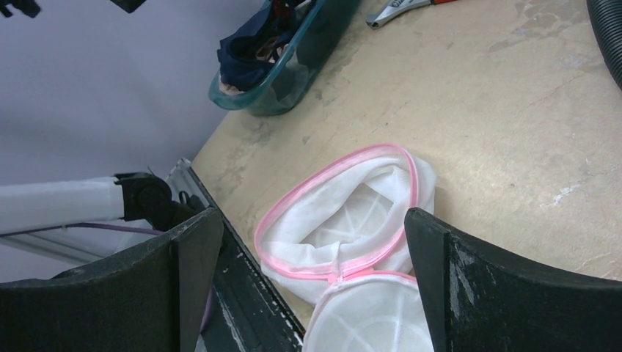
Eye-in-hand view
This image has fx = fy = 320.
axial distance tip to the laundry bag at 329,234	0.10 m
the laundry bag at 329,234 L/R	right
